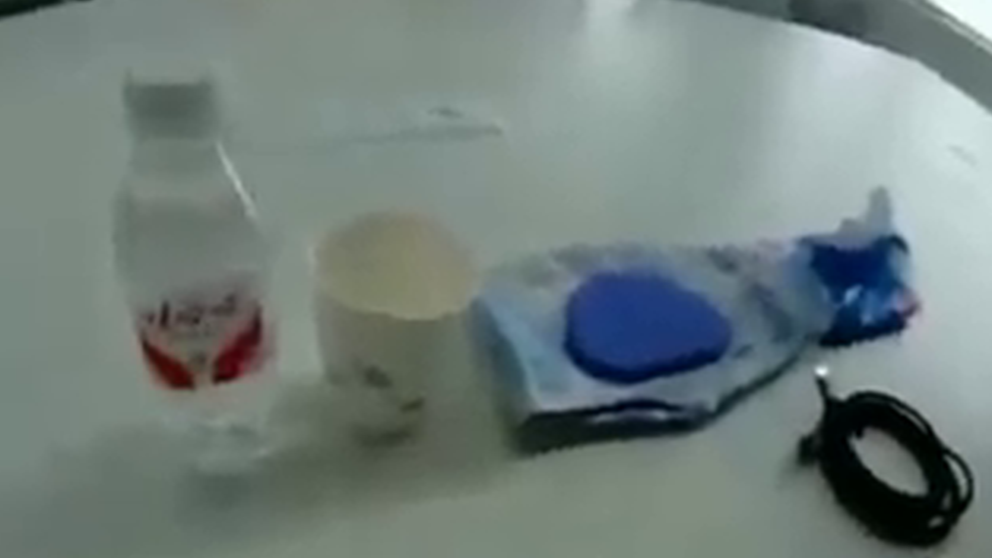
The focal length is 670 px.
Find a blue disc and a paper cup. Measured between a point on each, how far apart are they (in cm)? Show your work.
Blue disc: pixel (635, 324), depth ≈ 36.0 cm
Paper cup: pixel (397, 280), depth ≈ 27.6 cm
Gap in the image plane ≈ 11.3 cm
Depth gap = 36.0 - 27.6 = 8.4 cm
Distance = sqrt(gap in the image plane^2 + depth gap^2) = sqrt(11.3^2 + 8.4^2) = 14.1 cm
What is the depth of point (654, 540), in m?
0.29
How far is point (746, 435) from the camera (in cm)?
33.6
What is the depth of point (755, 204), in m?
0.49
